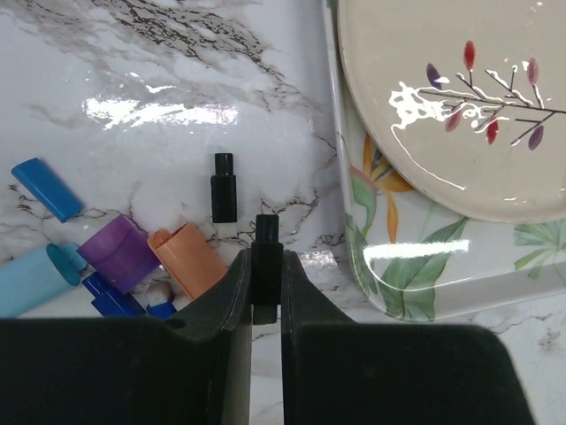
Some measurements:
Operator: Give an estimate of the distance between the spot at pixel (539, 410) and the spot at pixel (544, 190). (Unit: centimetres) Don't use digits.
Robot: Sixteen centimetres
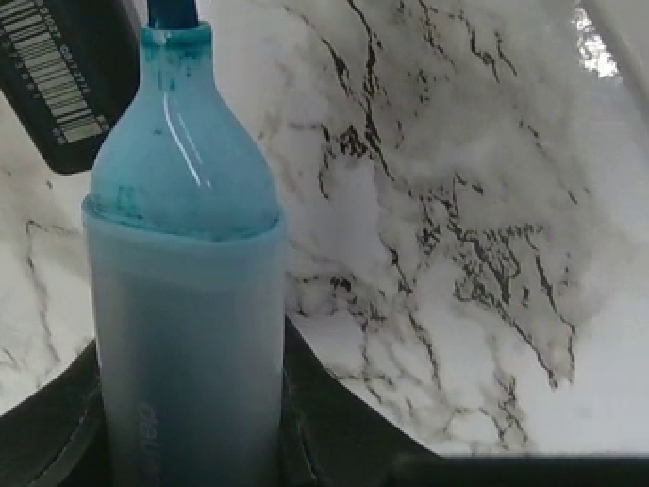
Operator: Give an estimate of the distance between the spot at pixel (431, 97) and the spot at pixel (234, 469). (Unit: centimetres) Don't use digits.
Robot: Seven centimetres
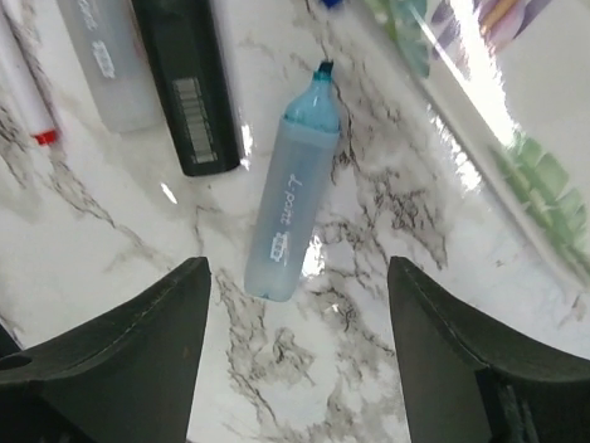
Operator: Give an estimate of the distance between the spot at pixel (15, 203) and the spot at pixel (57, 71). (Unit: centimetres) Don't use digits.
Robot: Six centimetres
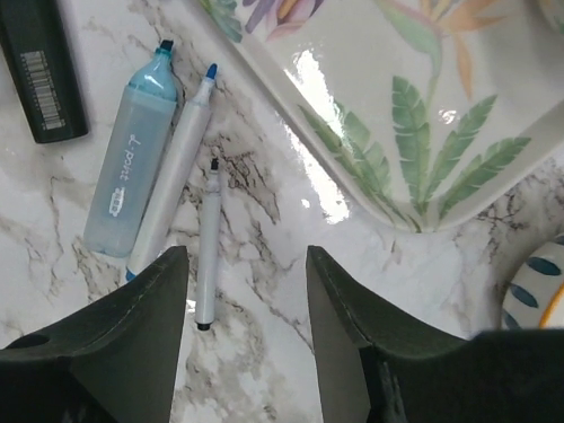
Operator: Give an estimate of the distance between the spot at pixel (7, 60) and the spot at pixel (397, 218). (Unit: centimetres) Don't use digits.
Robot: Nineteen centimetres
